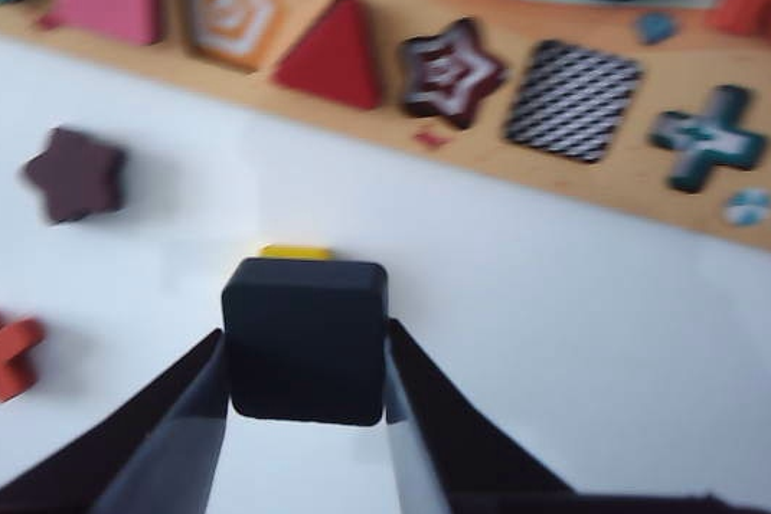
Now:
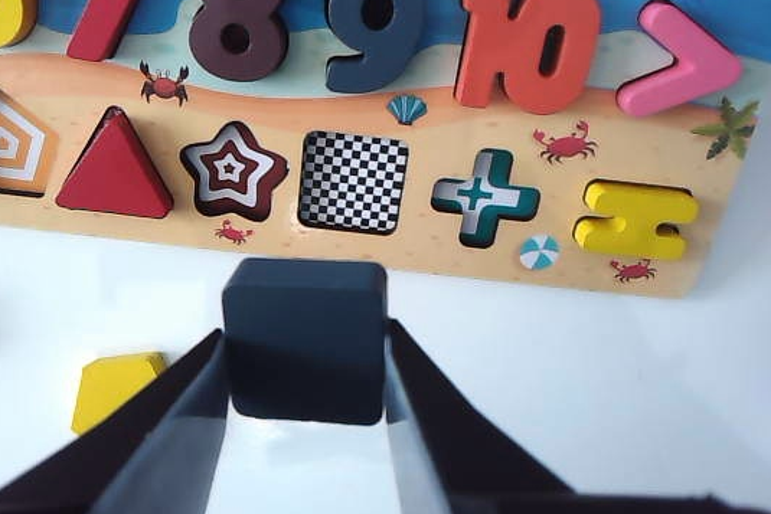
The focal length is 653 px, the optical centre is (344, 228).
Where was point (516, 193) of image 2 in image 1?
[741, 140]
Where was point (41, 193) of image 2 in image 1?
[253, 69]
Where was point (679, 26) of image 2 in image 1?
out of view
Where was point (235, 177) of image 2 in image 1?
[444, 81]
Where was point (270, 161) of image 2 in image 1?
[487, 68]
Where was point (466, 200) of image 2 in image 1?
[684, 140]
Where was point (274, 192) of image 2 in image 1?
[482, 101]
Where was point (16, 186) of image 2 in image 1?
[230, 58]
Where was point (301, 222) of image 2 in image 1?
[504, 137]
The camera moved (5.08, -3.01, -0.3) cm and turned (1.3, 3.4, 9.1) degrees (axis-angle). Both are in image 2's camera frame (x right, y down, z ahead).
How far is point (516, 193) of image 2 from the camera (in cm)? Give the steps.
Match in image 1: (741, 140)
Lens distortion: small
With the camera's turn undone = (741, 140) rotated by (-1.3, -3.4, -9.1) degrees = (672, 101)
Disparity in x = 672 - 516 = 156 px
Pixels from centre = 672 - 344 = 328 px
Depth = (focal length * move right - pixels from centre * move ahead) / disparity = (653 * 5.08 - 328 * (-0.3)) / 156 = (3317.24 - (-98.4)) / 156 = 3415.64 / 156 = 21.9 cm
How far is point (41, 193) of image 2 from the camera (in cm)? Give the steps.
Match in image 1: (253, 69)
Lens distortion: small
With the camera's turn undone = (253, 69) rotated by (-1.3, -3.4, -9.1) degrees = (191, 102)
Disparity in x = 191 - 41 = 150 px
Pixels from centre = 191 - 344 = -153 px
Depth = (focal length * move right - pixels from centre * move ahead) / disparity = (653 * 5.08 - (-153) * (-0.3)) / 150 = (3317.24 - 45.9) / 150 = 3271.34 / 150 = 21.8 cm
